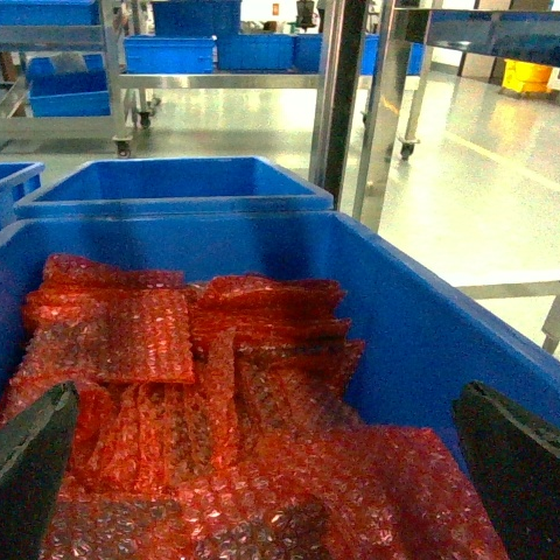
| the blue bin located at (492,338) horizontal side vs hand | right |
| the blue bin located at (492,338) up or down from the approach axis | down |
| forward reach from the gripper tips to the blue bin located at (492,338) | 12.6 centimetres |
